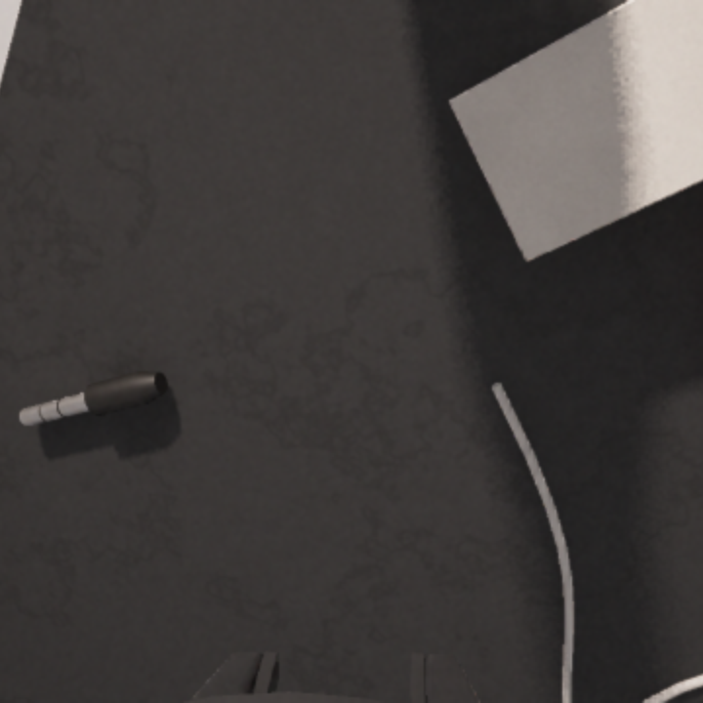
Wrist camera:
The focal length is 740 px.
Please report the left/right offset of the block at 680,100 from the gripper. Measure in mm. Positive means right.
+70

distance left right from fingers to the plug at 102,397 in mm? Count right as positive.
-89

Lateral offset direction of point 592,625 relative to the TCP: left or right?
right

How far does the arm still need to advance before the fingertips are even with the block at 680,100 in mm?
69

